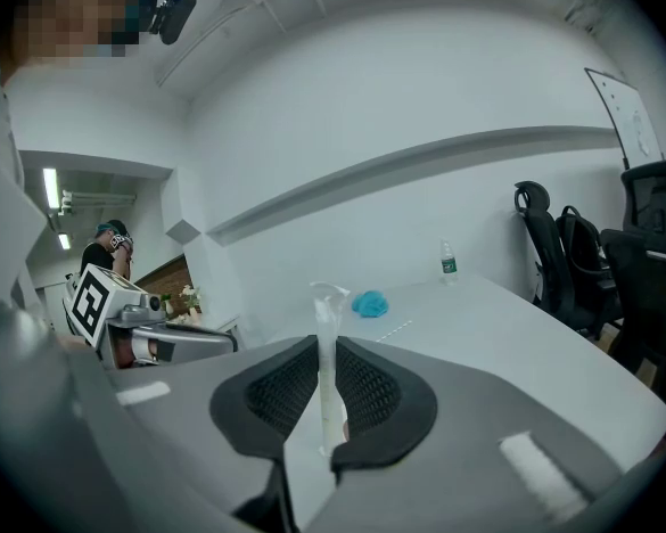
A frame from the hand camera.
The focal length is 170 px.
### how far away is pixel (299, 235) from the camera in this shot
1176 millimeters

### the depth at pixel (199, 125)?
1078 millimeters

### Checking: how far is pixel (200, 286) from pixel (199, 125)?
1546 millimeters

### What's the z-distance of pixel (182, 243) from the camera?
1333 millimeters

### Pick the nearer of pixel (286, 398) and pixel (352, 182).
pixel (286, 398)

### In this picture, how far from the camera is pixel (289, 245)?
1210 millimeters

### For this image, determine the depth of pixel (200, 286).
1349 millimeters

